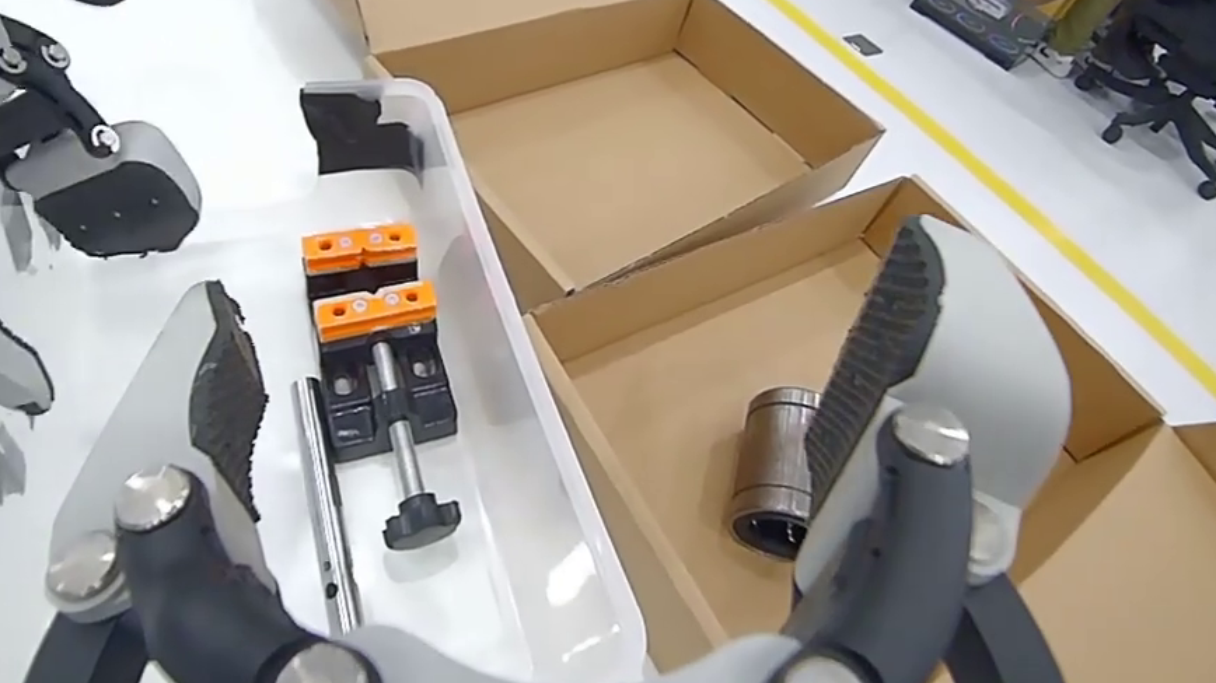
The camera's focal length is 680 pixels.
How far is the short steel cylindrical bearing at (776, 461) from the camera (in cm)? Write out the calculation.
Physical size ~ 8.4 cm
Edge pixels: (760, 553), (790, 386)
Size in the image = sqrt((790 - 760)**2 + (553 - 386)**2) = 170 px
Distance from the camera = focal length * physical size / size in the image = 680 * 8.4 / 170 = 33.6 cm
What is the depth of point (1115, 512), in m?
0.32
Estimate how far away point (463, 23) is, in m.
0.47
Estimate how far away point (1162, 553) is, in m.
0.32
